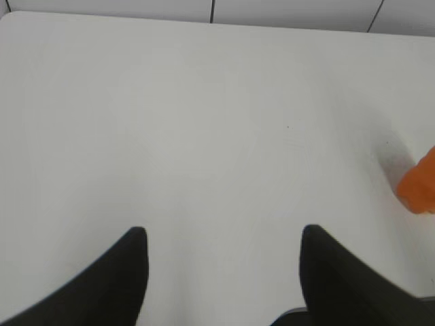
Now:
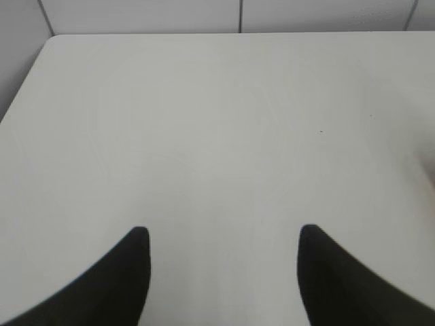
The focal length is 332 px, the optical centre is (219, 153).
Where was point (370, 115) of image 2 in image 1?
[333, 112]
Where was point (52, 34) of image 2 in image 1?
[9, 9]
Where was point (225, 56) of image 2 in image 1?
[195, 45]
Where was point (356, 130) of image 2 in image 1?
[320, 126]
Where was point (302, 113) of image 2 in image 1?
[271, 108]
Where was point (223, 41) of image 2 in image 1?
[194, 30]
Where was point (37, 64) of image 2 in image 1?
out of view
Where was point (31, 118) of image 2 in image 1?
out of view
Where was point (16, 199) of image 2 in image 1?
out of view
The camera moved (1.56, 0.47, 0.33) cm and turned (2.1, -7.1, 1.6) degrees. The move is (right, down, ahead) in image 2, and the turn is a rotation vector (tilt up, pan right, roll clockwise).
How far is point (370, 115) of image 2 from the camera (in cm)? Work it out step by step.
Same point in image 1: (333, 112)
Lens distortion: small
Corrected for the turn = (333, 112) rotated by (-2.1, 7.1, -1.6) degrees = (380, 119)
Shift in x = 380 - 370 = 10 px
Pixels from centre = 380 - 219 = 161 px
Depth = (focal length · move right - pixels from centre · move ahead) / shift = (332 · 1.56 - 161 · 0.33) / 10 = (517.92 - 53.13) / 10 = 464.79 / 10 = 46.5 cm
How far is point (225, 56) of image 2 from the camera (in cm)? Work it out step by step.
Same point in image 1: (195, 45)
Lens distortion: small
Corrected for the turn = (195, 45) rotated by (-2.1, 7.1, -1.6) degrees = (233, 59)
Shift in x = 233 - 225 = 8 px, too small to triangulate
Depth ≈ 55.5 cm
